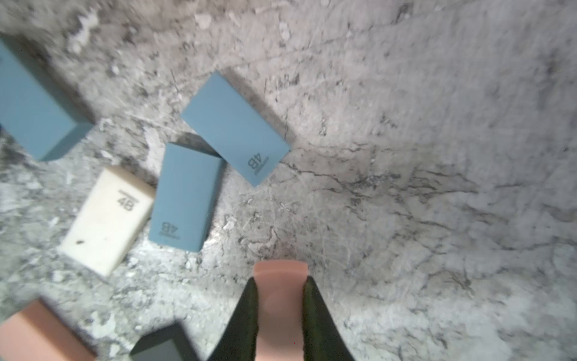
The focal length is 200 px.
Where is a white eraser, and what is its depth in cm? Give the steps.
Location: (117, 208)
Endpoints: (85, 265), (135, 176)
Size in the image = sqrt((135 - 85)**2 + (265 - 176)**2) = 102 px
True size ~ 4.6 cm
Depth = focal length * true size / size in the image = 200 * 4.6 / 102 = 9.0 cm
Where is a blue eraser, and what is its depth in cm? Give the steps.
Location: (219, 114)
Endpoints: (214, 149), (254, 110)
Size in the image = sqrt((254 - 214)**2 + (149 - 110)**2) = 56 px
True size ~ 2.4 cm
Depth = focal length * true size / size in the image = 200 * 2.4 / 56 = 8.6 cm
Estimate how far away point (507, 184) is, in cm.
11.0
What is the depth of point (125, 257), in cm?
10.6
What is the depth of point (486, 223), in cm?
11.2
